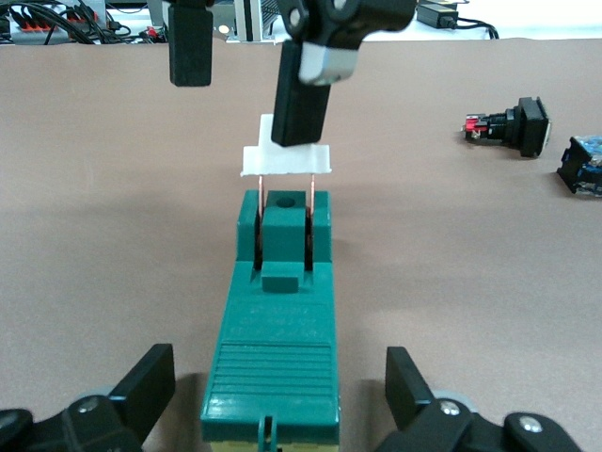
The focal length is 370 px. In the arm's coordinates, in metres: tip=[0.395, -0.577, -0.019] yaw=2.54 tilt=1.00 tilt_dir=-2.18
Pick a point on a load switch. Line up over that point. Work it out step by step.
Load switch: pixel (272, 349)
Going straight down, the gripper lands at: (281, 368)
Offset right in the image: about 0.000 m
Offset up in the image: about -0.017 m, ignoring height (the point only appears above the landing spot because of the viewpoint)
Image right, in the arm's axes = (cos(yaw), sin(yaw)) = (cos(2.54), sin(2.54)) = (-0.824, 0.566)
Image up, in the arm's axes = (-sin(yaw), cos(yaw)) = (-0.566, -0.824)
Move = offset right * image right + offset up * image up = 0.000 * (-0.824, 0.566) + (-0.017) * (-0.566, -0.824) = (0.010, 0.014) m
Target = tip + move = (0.395, -0.577) + (0.010, 0.014) = (0.405, -0.563) m
Distance to move = sqrt(0.010^2 + 0.014^2) = 0.017 m
Lined up before the move (within 0.02 m)? 0.017 < 0.02, so yes
